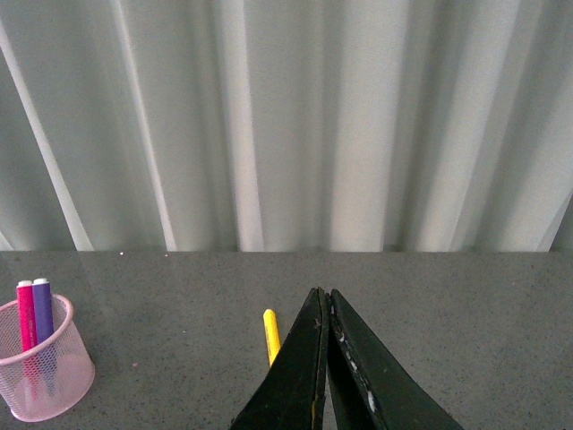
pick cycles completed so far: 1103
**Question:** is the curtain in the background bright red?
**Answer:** No, the curtain is a pale grey-white.

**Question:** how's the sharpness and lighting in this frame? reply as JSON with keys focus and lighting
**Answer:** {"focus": "mostly sharp", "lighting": "soft and even"}

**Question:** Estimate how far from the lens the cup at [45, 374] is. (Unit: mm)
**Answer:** 339 mm.

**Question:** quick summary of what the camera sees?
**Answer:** Dark gripper fingers over a dark grey surface with a yellow marker-like stick, a pink mesh cup holding a pink and a purple one on the left, and a pale curtain behind.

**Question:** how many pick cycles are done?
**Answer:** 1103 pick cycles

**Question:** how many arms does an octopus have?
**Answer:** An octopus has eight arms.

